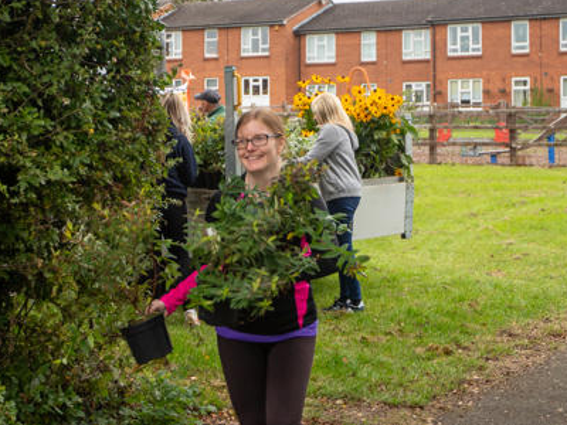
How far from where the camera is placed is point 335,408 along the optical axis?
18.4 ft

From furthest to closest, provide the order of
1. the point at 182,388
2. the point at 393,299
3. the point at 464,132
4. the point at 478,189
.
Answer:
the point at 464,132, the point at 478,189, the point at 393,299, the point at 182,388

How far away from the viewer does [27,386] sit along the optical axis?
11.8ft

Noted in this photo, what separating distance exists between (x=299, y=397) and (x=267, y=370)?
17cm

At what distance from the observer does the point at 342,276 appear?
806 cm

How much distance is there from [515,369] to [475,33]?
48.0 metres

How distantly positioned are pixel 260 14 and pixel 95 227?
177 ft

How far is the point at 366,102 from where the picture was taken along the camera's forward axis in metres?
8.94

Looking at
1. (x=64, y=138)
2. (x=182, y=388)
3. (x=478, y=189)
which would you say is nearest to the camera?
(x=64, y=138)

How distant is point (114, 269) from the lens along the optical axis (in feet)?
11.3

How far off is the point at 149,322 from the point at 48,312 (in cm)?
48

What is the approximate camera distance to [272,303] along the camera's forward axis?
3.62m

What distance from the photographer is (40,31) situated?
3.26 m

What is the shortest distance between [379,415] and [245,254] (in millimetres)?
2462

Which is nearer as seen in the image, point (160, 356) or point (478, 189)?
point (160, 356)

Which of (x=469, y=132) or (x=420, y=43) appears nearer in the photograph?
(x=469, y=132)

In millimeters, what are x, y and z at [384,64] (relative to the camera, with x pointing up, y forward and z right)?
(8800, 54631, 6013)

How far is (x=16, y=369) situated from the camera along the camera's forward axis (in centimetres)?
360

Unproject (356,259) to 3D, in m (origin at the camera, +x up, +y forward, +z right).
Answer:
(-0.18, 3.41, 0.27)

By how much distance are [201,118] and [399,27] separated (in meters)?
45.7

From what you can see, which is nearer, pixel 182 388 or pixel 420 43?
pixel 182 388

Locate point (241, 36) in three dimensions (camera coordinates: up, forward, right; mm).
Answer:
(10861, 56258, -2574)

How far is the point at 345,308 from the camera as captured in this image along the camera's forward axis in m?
8.14
